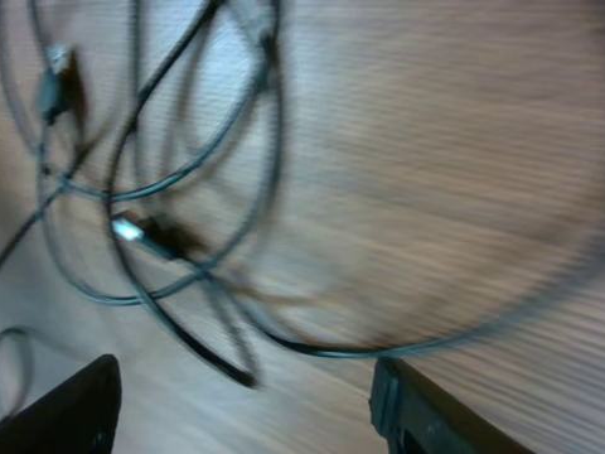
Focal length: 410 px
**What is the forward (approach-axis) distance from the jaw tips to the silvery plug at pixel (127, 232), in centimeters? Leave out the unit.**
9.1

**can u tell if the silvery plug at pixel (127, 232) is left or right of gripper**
left

